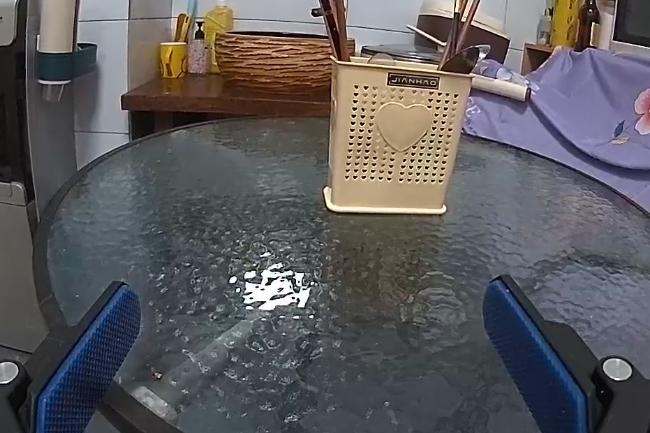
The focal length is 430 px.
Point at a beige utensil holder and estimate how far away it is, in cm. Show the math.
Position in the image: (396, 119)
Opposite edges: (330, 133), (458, 142)
Span in the image = √((458 − 330)² + (142 − 133)²) = 128 px
True span ≈ 13.4 cm
Distance = focal length × true span ÷ span in the image = 430 × 13.4 ÷ 128 = 45.0 cm
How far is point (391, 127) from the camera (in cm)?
41.6
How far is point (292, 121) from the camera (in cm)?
81.6
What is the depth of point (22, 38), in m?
0.71
